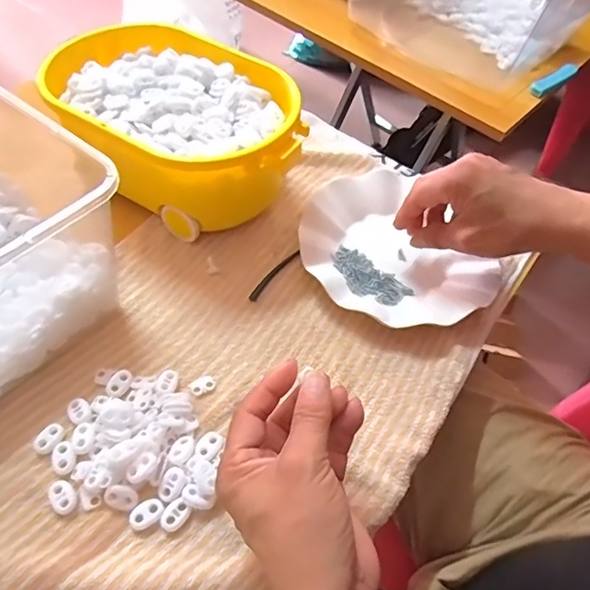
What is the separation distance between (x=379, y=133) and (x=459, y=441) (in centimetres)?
102.7

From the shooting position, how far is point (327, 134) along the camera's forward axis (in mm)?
584

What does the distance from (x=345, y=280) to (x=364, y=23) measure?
48.9 centimetres

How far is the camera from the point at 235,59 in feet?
1.570

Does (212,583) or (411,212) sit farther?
(411,212)

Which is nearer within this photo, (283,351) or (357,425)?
(357,425)

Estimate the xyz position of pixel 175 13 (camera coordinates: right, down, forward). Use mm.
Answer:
(-325, -767, 1346)

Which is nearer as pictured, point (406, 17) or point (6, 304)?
point (6, 304)

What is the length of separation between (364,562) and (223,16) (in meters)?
1.411

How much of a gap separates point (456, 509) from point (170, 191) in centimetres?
39.4

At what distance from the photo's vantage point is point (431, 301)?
1.425 ft

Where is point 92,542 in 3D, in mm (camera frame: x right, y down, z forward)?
(-130, 159, 316)

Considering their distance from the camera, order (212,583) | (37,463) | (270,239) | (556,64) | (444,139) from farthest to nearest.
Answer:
(444,139)
(556,64)
(270,239)
(37,463)
(212,583)

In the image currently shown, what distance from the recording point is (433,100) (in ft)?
2.196

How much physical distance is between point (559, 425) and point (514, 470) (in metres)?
0.078

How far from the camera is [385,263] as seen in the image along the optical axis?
46.5 centimetres

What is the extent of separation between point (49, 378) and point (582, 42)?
919 mm

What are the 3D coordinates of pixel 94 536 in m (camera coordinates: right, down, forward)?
(-0.129, 0.156, 0.319)

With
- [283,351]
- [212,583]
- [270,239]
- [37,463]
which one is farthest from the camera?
[270,239]

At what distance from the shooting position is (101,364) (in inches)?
15.27

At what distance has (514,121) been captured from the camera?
0.635 metres

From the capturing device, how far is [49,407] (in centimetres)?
36.9

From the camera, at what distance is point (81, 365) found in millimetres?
390
